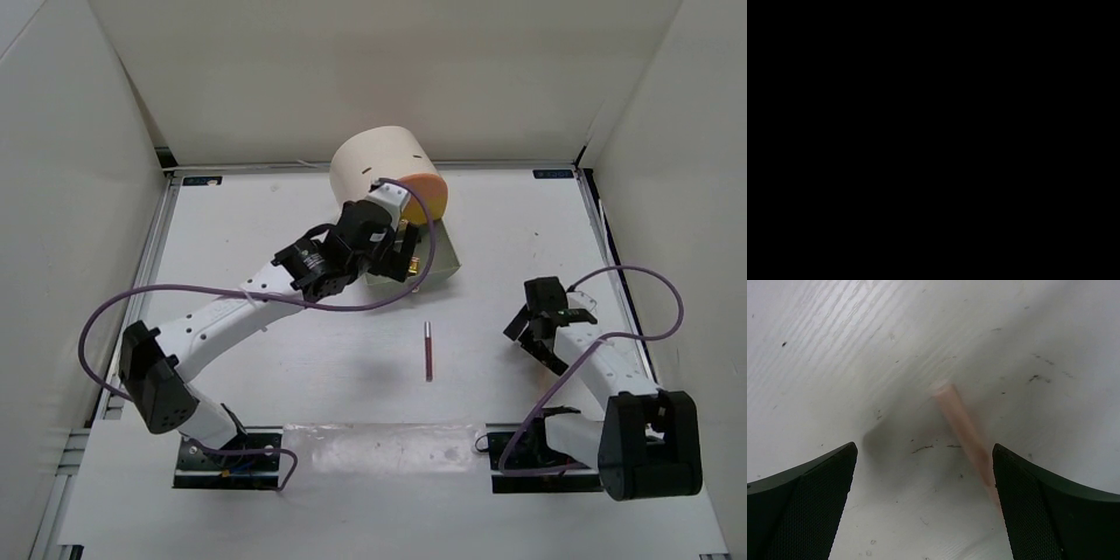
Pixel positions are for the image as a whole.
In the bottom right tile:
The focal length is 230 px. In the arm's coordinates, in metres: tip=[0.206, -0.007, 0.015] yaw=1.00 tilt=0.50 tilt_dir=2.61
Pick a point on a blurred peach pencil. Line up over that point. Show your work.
Blurred peach pencil: pixel (962, 428)
Where the gripper would land: (924, 443)
Offset right in the picture ≈ 0.025 m
Offset up in the picture ≈ 0.011 m
Picture right, in the arm's axes = (cos(yaw), sin(yaw)) = (cos(1.00), sin(1.00)) = (0.540, 0.841)
Picture up, in the arm's axes = (-sin(yaw), cos(yaw)) = (-0.841, 0.540)
Move = offset right × picture right + offset up × picture up = 0.025 × (0.540, 0.841) + 0.011 × (-0.841, 0.540) = (0.004, 0.027) m
Target = tip + move = (0.206, -0.007) + (0.004, 0.027) = (0.210, 0.020) m
Distance to move = √(0.004² + 0.027²) = 0.027 m
Lined up before moving (within 0.02 m)? 0.027 ≥ 0.02, so no
